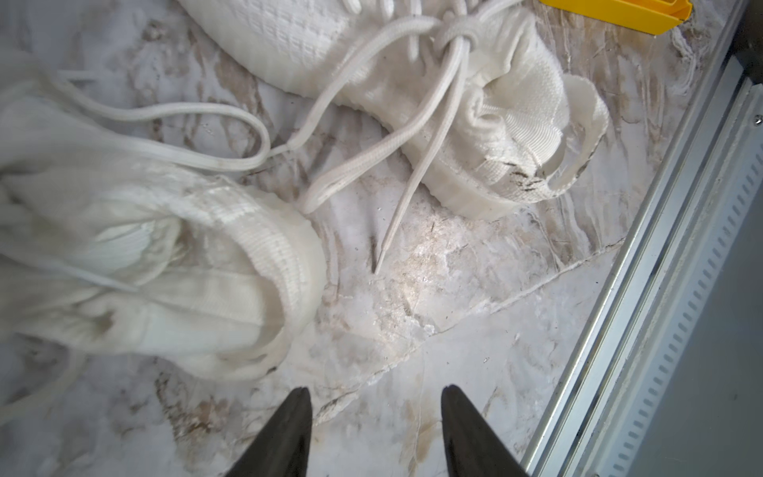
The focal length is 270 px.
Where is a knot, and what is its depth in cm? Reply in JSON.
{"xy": [462, 25], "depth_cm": 9.7}
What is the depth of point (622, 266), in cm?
23.3
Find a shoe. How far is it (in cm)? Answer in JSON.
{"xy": [155, 259], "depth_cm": 8.4}
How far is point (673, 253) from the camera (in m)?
0.25
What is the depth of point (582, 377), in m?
0.23
